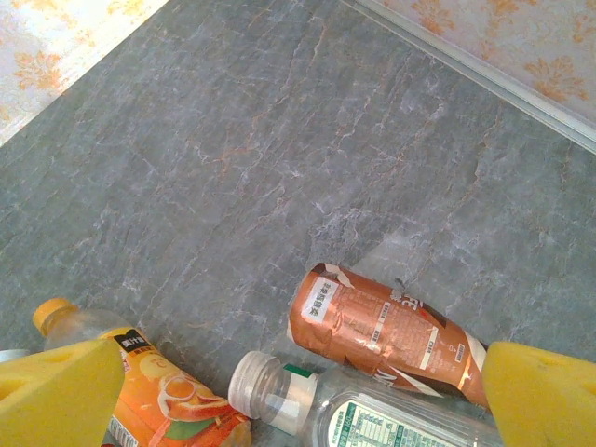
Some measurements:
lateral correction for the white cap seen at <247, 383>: left
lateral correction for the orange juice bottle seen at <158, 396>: left
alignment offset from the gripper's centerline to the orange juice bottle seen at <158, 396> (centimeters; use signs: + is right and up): (-9.4, -13.5)
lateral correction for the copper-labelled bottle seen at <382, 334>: right
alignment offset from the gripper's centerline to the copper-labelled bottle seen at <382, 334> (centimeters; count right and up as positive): (4.6, -7.9)
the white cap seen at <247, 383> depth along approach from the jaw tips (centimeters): 9.5
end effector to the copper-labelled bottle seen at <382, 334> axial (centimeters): 9.1
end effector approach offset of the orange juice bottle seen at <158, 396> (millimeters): 94
